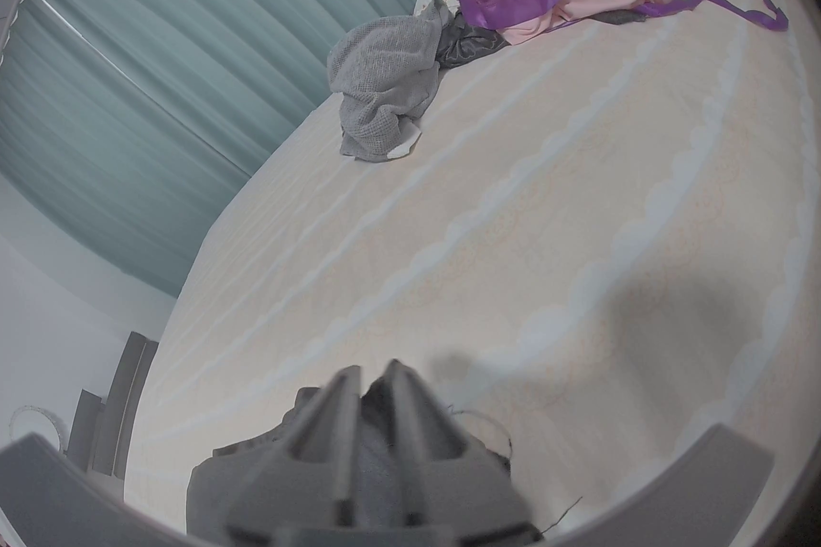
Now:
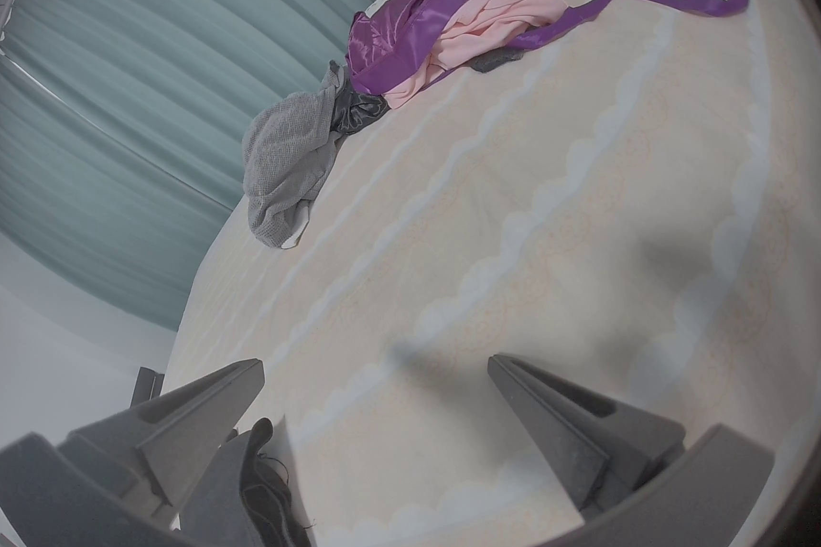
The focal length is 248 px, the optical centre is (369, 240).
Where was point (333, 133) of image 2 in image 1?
[436, 62]
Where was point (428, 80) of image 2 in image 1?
[551, 25]
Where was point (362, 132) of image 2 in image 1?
[475, 62]
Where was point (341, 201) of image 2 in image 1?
[480, 106]
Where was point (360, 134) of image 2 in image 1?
[472, 64]
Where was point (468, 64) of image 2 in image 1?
[596, 17]
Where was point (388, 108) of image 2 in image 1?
[506, 44]
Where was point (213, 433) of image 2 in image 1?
on the gripper
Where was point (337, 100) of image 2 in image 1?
[444, 31]
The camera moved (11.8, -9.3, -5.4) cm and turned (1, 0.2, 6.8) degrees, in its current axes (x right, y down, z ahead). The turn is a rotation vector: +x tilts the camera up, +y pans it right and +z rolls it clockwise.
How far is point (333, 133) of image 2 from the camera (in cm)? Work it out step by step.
In image 1: (436, 62)
Lens distortion: too large to triangulate
Depth by eye ≈ 35.5 cm
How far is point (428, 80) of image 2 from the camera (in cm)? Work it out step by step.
In image 1: (551, 25)
Lens distortion: too large to triangulate
Depth by eye ≈ 24.8 cm
